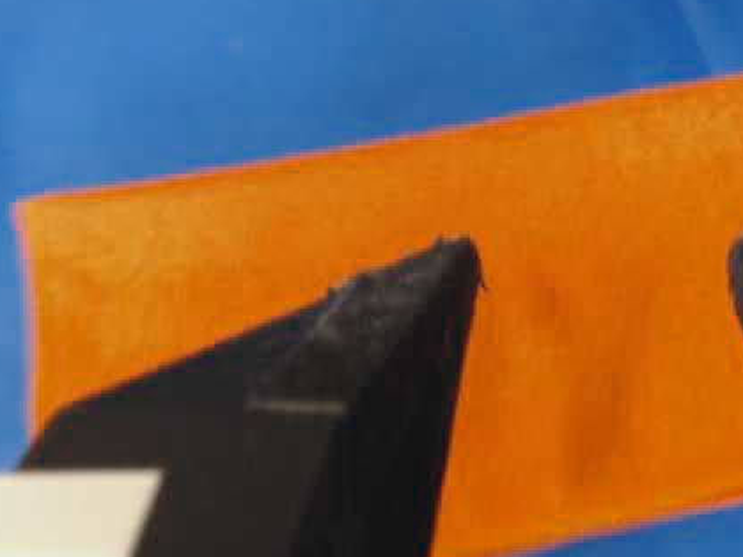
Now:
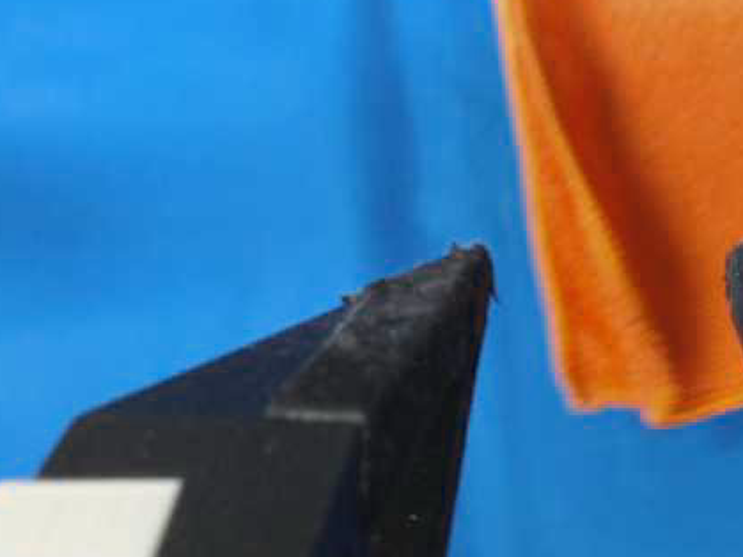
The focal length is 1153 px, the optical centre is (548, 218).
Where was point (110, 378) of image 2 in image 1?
out of view
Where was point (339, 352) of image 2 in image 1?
on the gripper
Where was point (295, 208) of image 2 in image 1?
out of view
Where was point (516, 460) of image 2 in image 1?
out of view
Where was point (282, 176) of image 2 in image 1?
out of view
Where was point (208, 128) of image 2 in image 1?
out of view
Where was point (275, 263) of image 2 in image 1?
out of view
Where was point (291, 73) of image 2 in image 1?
out of view
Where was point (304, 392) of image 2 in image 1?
on the gripper
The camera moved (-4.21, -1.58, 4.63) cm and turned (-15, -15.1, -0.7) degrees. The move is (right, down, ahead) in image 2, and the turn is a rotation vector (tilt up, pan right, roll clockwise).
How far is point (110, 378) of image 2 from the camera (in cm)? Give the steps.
In image 1: out of view, so can't triangulate
Depth by eye ≈ 33.3 cm
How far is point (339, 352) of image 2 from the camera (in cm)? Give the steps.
In image 1: it moves with the camera, so can't triangulate
Depth by eye ≈ 10.1 cm
